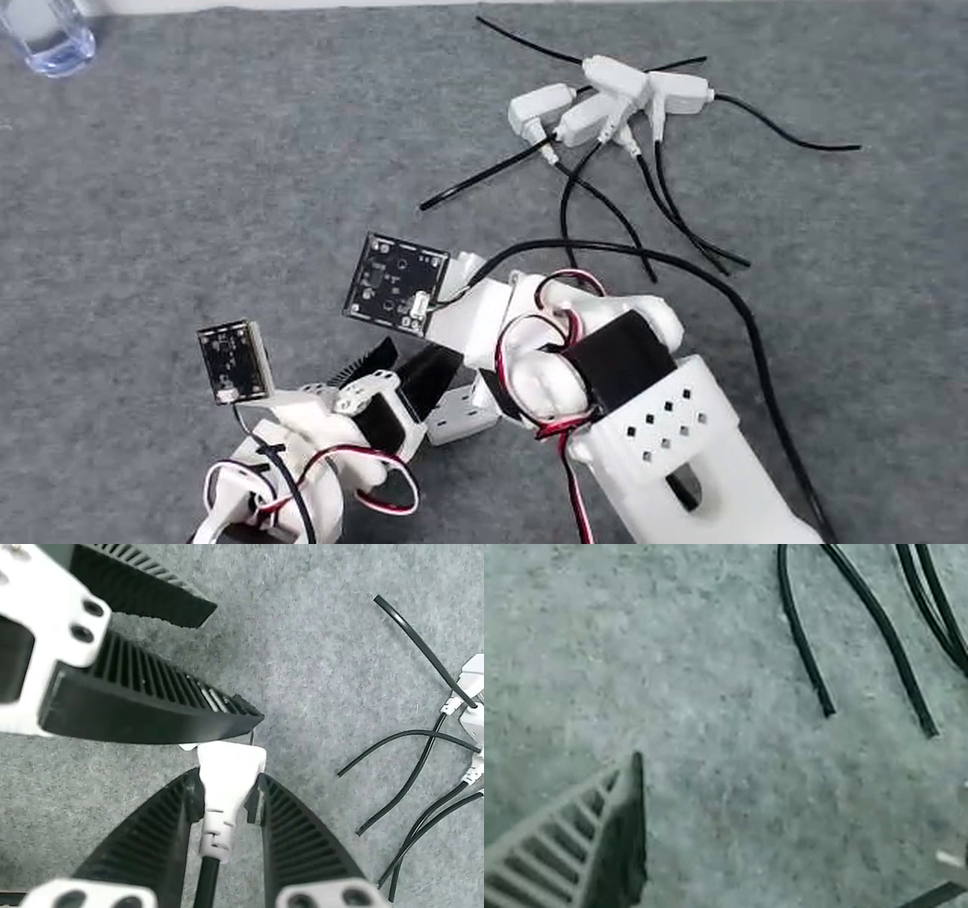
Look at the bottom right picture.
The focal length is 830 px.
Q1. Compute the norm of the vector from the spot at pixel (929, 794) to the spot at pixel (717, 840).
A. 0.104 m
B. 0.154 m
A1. A

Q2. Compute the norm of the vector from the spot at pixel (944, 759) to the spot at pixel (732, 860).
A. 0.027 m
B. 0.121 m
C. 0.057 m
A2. B

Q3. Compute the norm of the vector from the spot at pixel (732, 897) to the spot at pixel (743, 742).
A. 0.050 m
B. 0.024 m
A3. A

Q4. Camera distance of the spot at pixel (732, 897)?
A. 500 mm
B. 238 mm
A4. B

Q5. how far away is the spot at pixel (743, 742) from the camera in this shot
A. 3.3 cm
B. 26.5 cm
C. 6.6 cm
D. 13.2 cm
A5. B

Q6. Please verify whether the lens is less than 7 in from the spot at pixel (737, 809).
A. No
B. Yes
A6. A

